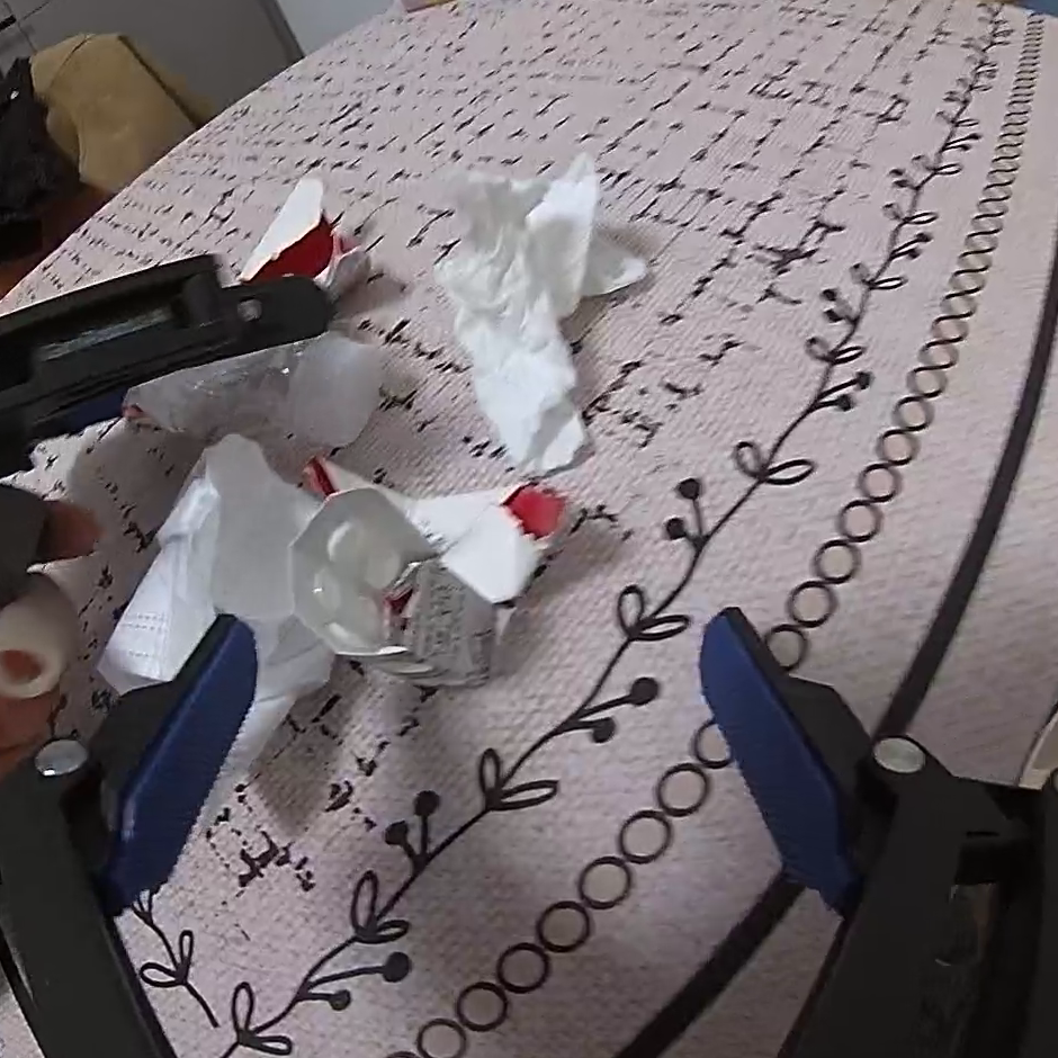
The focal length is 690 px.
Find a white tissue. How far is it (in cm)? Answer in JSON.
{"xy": [527, 257], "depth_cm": 18.6}
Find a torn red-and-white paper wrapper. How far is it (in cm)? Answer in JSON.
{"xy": [302, 241], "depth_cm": 26.3}
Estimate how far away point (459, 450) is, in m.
0.193
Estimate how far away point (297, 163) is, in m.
0.392
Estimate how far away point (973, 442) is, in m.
0.137
